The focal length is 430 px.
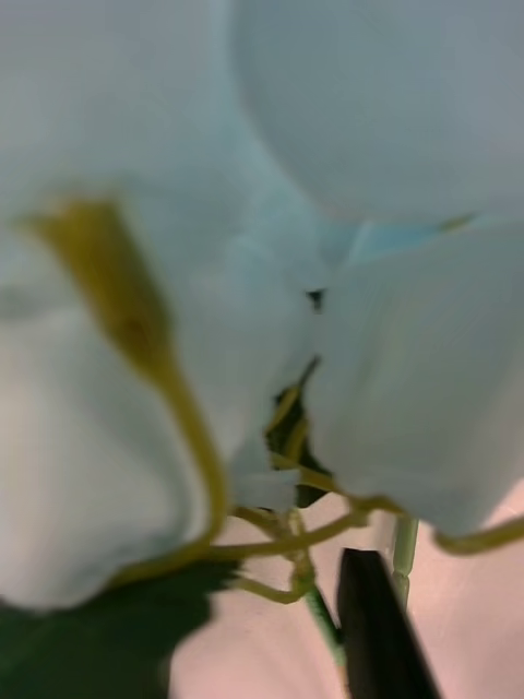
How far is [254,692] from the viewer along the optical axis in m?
0.128

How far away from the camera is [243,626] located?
12.5cm

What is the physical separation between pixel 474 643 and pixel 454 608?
1.6cm

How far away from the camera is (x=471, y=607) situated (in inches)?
5.49

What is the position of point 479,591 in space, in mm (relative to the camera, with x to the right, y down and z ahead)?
(72, 80, 139)

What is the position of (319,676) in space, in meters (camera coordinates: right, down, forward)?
(0.019, 0.102, 0.132)

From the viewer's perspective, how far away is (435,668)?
140mm

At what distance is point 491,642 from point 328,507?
0.285ft

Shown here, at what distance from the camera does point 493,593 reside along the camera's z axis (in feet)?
0.461

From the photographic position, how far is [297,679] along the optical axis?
131 mm

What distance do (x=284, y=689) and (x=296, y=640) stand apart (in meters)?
0.017

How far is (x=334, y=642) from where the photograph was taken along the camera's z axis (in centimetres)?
13.1

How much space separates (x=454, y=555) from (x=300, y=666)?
0.059 meters

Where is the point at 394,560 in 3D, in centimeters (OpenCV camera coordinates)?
(4.2, 6.5, 13.1)

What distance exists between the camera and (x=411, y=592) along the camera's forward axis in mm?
135

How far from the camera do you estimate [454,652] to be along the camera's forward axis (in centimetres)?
14.1
